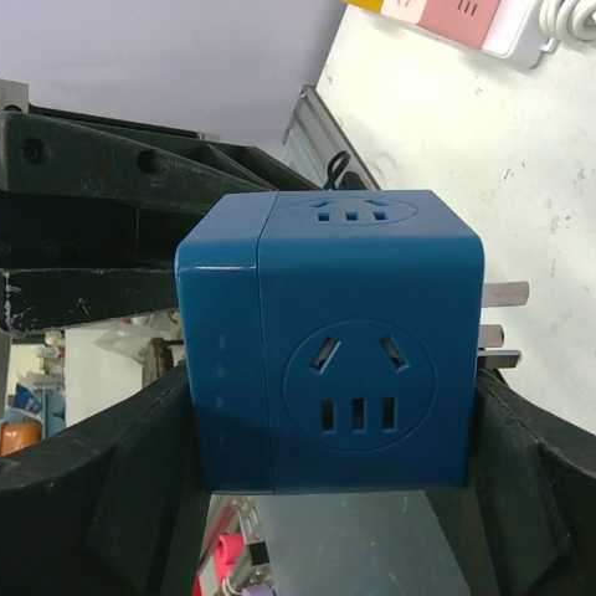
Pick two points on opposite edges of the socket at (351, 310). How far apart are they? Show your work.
Actual span ≈ 7.2 cm
Opposite edges: (347, 191), (359, 490)
Apparent span = √((359 - 347)² + (490 - 191)²) = 299 px
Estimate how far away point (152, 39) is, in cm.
61.5
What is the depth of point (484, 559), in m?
0.107
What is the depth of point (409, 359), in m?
0.107
